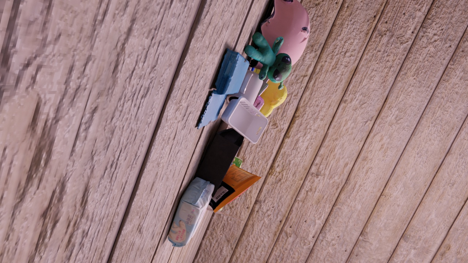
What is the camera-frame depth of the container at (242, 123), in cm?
89.4
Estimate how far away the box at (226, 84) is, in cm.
75.9
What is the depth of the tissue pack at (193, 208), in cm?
90.9
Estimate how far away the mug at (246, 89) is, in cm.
91.7
